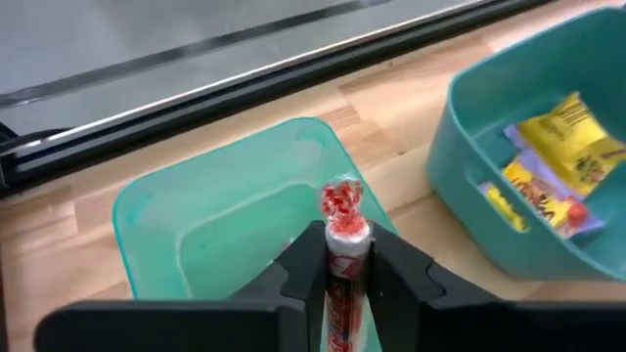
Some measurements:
> What's the fingertip-to-target distance if the target is the pinkish stick @ [341, 256] (mm)? Tell me briefly.
The pinkish stick @ [341, 256] is 26 mm away.
